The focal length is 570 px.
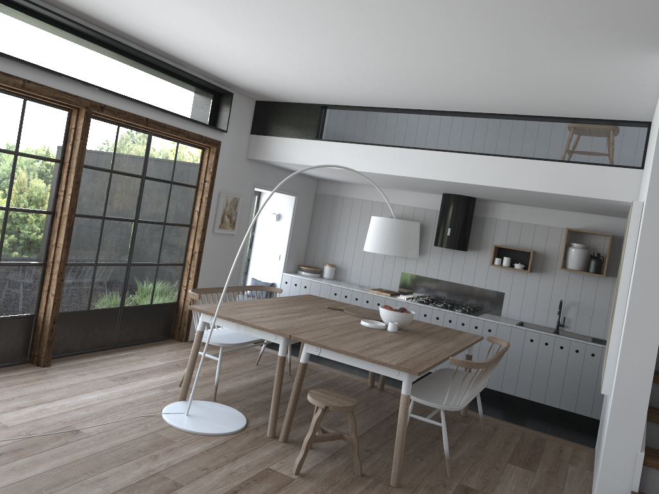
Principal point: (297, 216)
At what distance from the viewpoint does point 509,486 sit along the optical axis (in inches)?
152

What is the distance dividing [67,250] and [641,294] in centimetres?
416

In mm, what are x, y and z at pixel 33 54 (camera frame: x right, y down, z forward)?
(-2023, -1238, 4357)

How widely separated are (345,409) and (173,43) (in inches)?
128

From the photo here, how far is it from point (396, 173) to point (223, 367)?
2597 mm

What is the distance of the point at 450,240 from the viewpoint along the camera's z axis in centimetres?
700

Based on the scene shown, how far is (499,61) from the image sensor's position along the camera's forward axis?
12.7 ft

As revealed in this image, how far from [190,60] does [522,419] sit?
4.95 meters

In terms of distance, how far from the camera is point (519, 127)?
211 inches

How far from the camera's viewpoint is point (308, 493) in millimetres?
3307

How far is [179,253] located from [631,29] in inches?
182

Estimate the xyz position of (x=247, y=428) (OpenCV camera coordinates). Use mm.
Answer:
(-352, 1539, 4122)

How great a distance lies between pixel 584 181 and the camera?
5.00 m

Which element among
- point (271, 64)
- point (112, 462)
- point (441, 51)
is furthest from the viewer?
point (271, 64)

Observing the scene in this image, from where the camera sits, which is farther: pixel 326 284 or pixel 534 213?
pixel 326 284

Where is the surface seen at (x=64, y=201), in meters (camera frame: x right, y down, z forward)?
(-1.93, -0.12, 4.73)

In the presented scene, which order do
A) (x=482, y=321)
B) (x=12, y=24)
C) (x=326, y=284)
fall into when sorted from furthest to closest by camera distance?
(x=326, y=284) → (x=482, y=321) → (x=12, y=24)

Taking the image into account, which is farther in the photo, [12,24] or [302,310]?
[302,310]

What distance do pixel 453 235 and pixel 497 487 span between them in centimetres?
359

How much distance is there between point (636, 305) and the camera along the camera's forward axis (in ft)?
10.6

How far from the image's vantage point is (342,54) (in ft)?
14.2

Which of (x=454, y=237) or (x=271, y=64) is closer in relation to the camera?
(x=271, y=64)

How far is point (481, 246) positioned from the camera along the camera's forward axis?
722cm
